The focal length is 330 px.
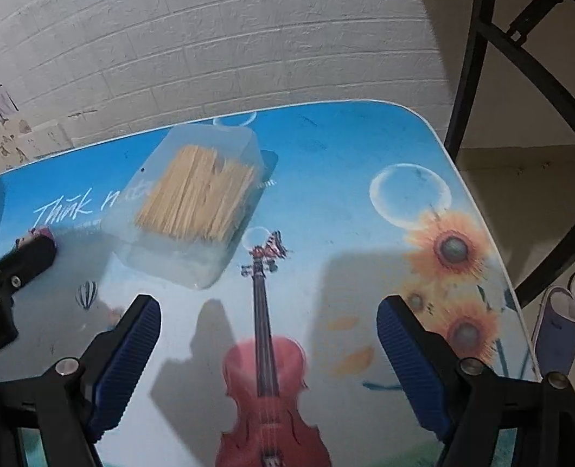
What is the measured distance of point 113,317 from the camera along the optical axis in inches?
6.09

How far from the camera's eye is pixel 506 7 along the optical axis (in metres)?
0.44

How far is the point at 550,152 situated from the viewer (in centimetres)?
82.7

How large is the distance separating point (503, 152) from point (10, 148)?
148.7 centimetres

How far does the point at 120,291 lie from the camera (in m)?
0.16

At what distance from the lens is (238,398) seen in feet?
0.42

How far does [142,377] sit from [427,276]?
0.14 metres

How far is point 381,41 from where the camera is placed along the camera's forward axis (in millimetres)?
576

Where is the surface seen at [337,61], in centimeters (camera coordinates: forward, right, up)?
(61.5, 10.8, 35.3)

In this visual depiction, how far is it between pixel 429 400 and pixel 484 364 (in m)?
0.02

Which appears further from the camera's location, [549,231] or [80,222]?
[549,231]

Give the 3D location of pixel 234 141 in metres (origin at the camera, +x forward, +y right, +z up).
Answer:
(0.193, -0.032, 0.055)

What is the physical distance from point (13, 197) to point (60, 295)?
0.15 metres

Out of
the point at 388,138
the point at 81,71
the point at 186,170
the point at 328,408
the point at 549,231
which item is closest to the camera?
the point at 328,408

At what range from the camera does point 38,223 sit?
20.3cm

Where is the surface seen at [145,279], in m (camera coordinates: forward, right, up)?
(0.167, -0.077, -0.026)

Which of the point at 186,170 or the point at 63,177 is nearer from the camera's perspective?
the point at 186,170

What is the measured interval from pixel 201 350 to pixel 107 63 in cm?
68.3

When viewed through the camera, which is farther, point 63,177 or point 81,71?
point 81,71

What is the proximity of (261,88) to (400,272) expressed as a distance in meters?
0.62

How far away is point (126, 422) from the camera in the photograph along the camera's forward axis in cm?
12.2

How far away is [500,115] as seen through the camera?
0.73 m

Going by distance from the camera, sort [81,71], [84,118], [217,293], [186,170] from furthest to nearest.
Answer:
[84,118], [81,71], [186,170], [217,293]
